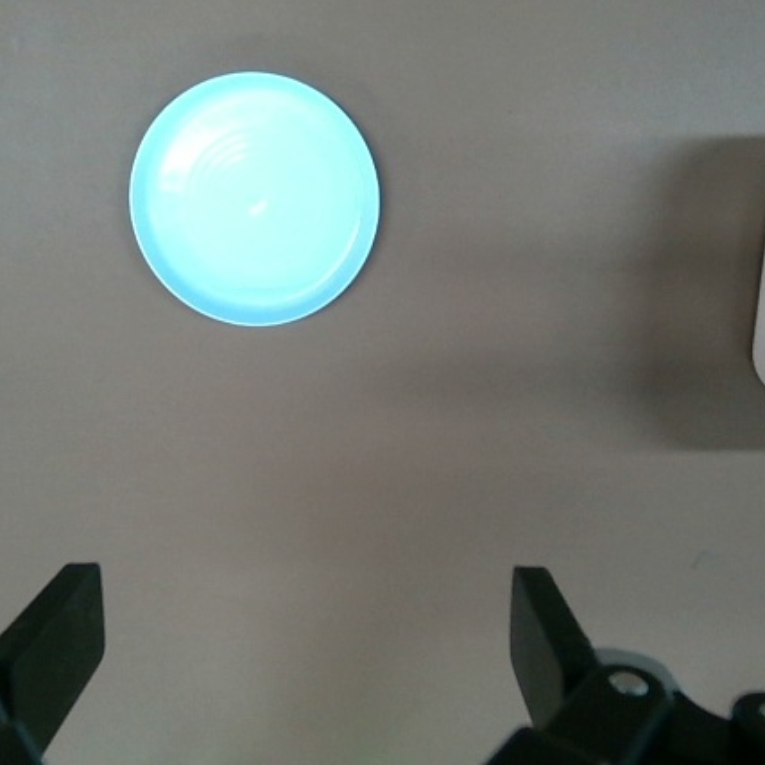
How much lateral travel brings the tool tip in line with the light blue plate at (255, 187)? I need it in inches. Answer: 2.4 inches to the left
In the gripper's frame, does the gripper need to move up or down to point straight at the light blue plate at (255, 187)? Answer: up
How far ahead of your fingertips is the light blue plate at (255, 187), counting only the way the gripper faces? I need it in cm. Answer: about 37.4 centimetres
